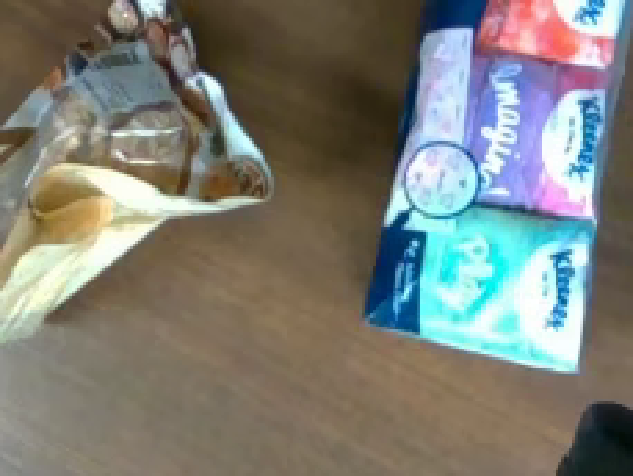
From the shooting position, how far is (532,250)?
1.099ft

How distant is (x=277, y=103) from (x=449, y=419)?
0.15 metres

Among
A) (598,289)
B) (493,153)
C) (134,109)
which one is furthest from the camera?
(598,289)

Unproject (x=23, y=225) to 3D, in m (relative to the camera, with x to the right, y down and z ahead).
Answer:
(-0.123, -0.004, 0.367)

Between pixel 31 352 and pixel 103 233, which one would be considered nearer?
pixel 103 233

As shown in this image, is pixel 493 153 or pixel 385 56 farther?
pixel 385 56

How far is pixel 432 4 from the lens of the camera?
34.4cm

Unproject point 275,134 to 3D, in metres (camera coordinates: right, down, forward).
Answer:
(-0.019, -0.046, 0.404)

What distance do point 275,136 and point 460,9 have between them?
104 millimetres

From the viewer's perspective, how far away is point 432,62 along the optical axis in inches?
13.35

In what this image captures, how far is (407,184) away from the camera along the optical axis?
338 millimetres

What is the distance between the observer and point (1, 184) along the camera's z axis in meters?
0.39

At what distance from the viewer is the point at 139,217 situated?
391 millimetres

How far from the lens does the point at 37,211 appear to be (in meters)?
0.37

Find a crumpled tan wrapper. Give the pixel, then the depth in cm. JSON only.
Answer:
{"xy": [53, 200], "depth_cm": 37.0}

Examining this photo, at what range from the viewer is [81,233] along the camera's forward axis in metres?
0.38

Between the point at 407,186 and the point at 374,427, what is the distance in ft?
0.38

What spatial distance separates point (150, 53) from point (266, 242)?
0.10m
